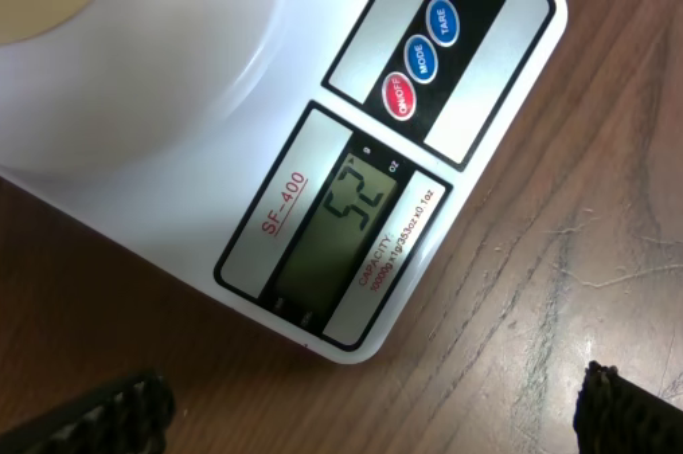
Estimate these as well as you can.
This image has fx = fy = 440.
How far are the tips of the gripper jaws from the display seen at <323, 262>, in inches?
I estimate 2.4 in.

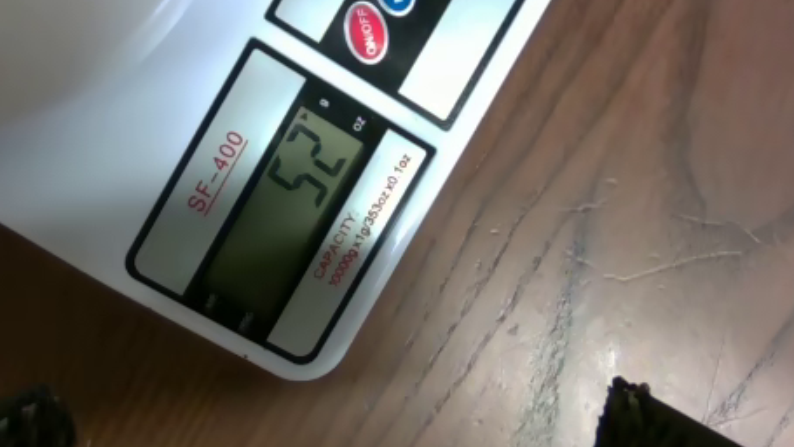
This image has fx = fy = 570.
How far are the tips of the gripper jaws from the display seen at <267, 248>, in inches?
I estimate 2.4 in.

